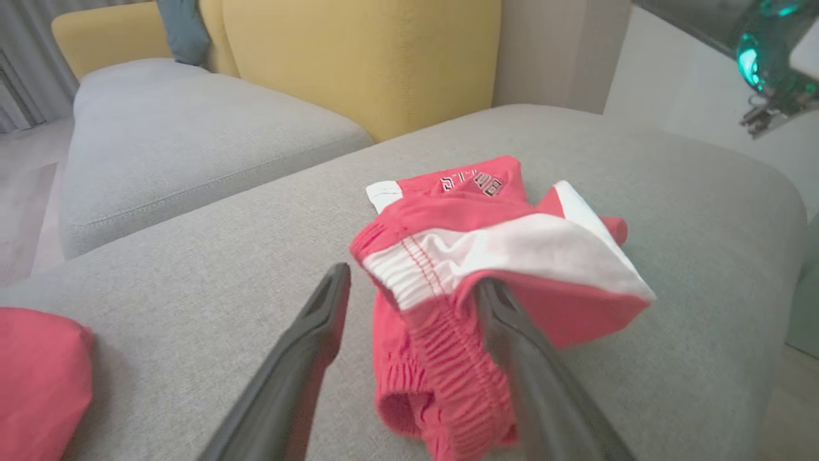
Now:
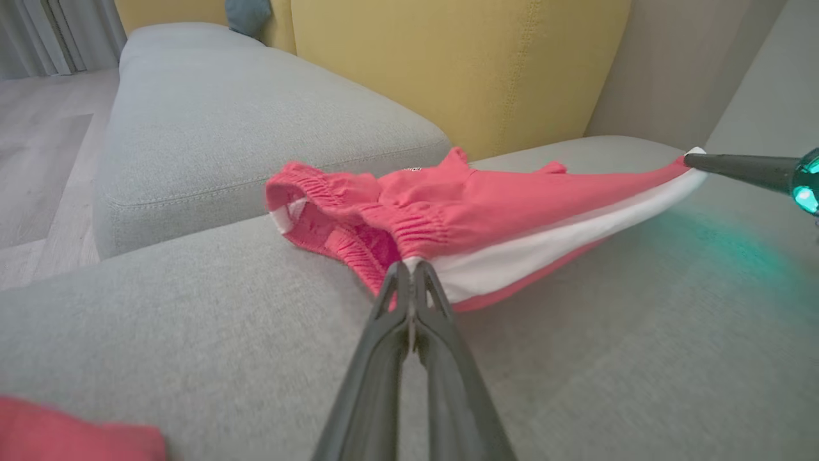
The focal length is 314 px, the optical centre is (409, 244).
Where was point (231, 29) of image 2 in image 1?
[177, 61]
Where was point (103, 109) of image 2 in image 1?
[67, 156]
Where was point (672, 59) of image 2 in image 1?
[545, 30]
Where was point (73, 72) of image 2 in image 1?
[33, 125]
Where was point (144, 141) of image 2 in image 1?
[93, 173]
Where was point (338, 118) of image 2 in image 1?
[259, 128]
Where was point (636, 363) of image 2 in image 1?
hidden
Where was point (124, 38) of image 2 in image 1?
[77, 85]
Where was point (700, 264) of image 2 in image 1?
hidden
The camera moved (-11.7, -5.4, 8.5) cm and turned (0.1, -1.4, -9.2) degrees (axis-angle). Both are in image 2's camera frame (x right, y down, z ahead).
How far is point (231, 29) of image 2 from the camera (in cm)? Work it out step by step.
Match in image 1: (177, 61)
Lens distortion: too large to triangulate
Depth ≈ 150.3 cm
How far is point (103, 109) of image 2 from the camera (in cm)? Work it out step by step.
Match in image 1: (67, 156)
Lens distortion: too large to triangulate
Depth ≈ 157.8 cm
